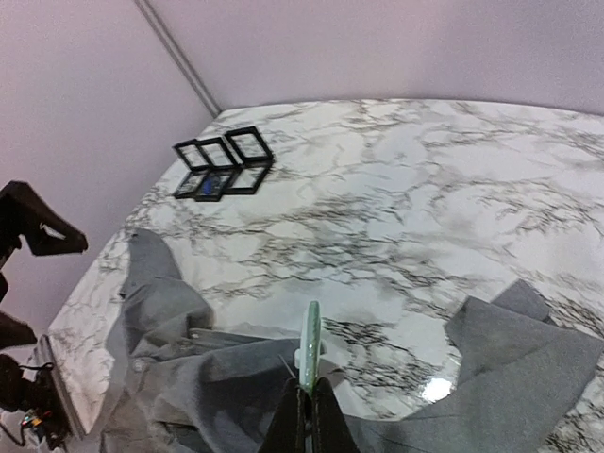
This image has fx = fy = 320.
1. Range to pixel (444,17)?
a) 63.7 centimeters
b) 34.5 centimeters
b
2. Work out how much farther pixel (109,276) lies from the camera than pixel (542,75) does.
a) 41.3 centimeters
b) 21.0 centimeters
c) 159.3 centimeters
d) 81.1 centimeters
b
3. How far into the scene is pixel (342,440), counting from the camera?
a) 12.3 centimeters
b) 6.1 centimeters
b
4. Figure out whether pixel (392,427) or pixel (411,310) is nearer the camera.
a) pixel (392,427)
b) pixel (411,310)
a
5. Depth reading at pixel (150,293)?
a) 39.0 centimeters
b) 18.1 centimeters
a
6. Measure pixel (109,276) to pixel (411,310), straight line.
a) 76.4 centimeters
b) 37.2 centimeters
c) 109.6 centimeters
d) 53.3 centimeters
d
